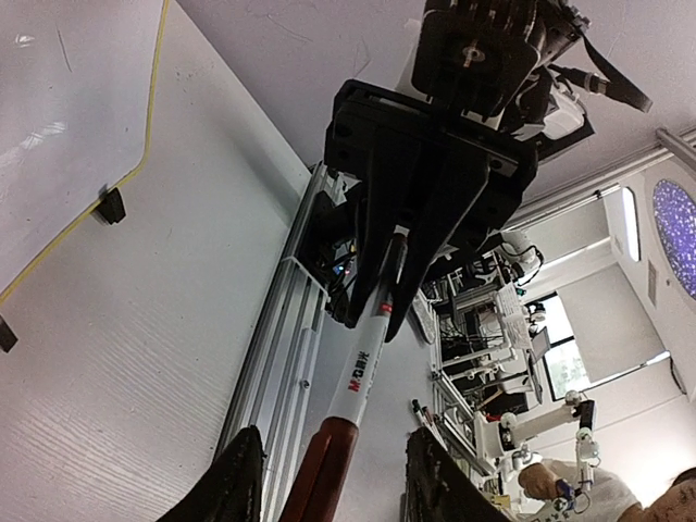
Input: Distance of the spot at column 645, row 294 from the lens?
Output: About 154.2in.
Input: What's the z-distance of the spot at column 479, row 54 from the camera?
Output: About 3.9in.
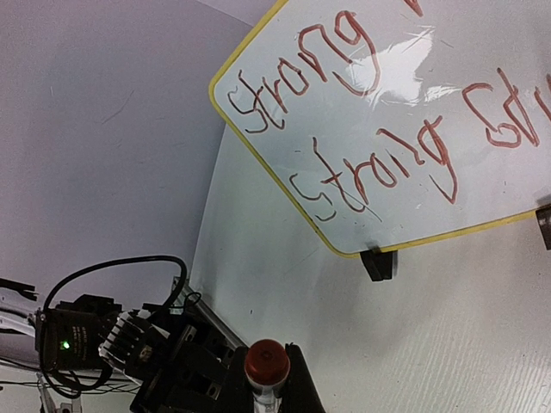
Input: Distance of the spot at column 466, row 154 from the lens?
Output: About 6.1in.
Input: What's the z-distance of the spot at column 378, row 362 from the camera?
Output: About 9.7in.
